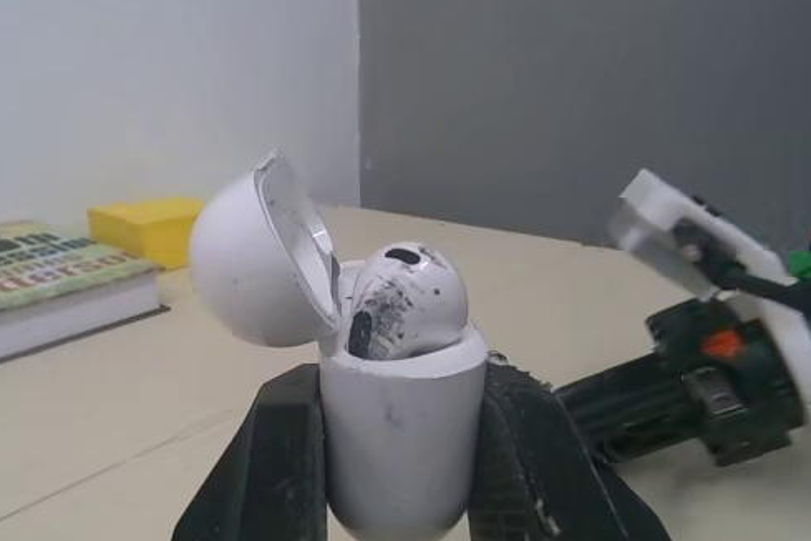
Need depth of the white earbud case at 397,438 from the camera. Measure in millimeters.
74 millimeters.
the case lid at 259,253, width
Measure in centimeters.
1.7 centimeters.
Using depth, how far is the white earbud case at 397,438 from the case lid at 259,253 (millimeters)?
26 millimeters.
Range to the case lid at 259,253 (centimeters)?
7.0 centimeters.
